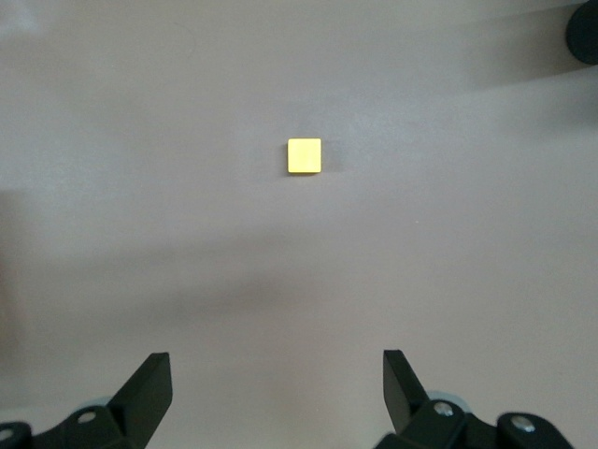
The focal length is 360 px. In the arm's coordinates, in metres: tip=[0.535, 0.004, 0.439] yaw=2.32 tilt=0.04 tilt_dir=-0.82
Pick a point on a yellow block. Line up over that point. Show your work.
Yellow block: at (304, 150)
Where the gripper would land: (302, 231)
Offset right in the image ≈ 0.005 m
Offset up in the image ≈ 0.130 m
Image right, in the arm's axes = (cos(yaw), sin(yaw)) = (cos(2.32), sin(2.32)) = (-0.681, 0.732)
Image up, in the arm's axes = (-sin(yaw), cos(yaw)) = (-0.732, -0.681)
Move = offset right × image right + offset up × image up = 0.005 × (-0.681, 0.732) + 0.130 × (-0.732, -0.681) = (-0.099, -0.085) m
Goal = tip + move = (0.535, 0.004) + (-0.099, -0.085) = (0.436, -0.081) m
Length of the move = √((-0.099)² + (-0.085)²) = 0.130 m
Lined up before the move (within 0.02 m)? 0.130 ≥ 0.02, so no
